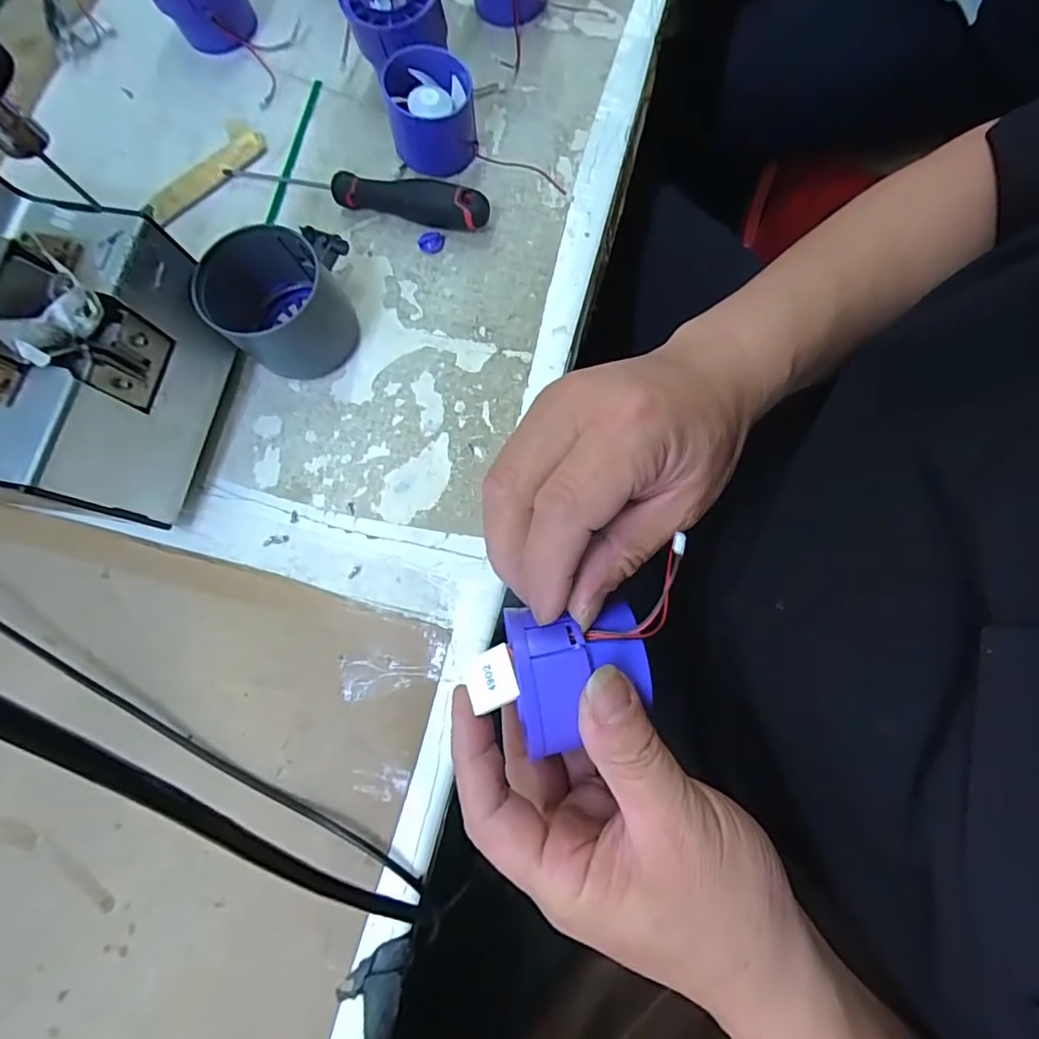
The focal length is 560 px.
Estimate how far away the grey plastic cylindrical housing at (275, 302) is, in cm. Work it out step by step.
Opposite edges: (216, 241), (341, 367)
Physical span across the view ≈ 9.2 cm
Apparent span = √((341 - 216)² + (367 - 241)²) = 177 px
Distance = focal length × physical span / apparent span = 560 × 9.2 / 177 = 29.1 cm
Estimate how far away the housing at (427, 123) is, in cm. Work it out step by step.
Opposite edges: (418, 44), (446, 178)
Physical span across the view ≈ 7.9 cm
Apparent span = √((446 - 418)² + (178 - 44)²) = 137 px
Distance = focal length × physical span / apparent span = 560 × 7.9 / 137 = 32.3 cm
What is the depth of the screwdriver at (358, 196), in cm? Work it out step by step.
Opposite edges: (225, 171), (487, 224)
Physical span across the view ≈ 15.6 cm
Apparent span = √((487 - 225)² + (224 - 171)²) = 267 px
Distance = focal length × physical span / apparent span = 560 × 15.6 / 267 = 32.7 cm
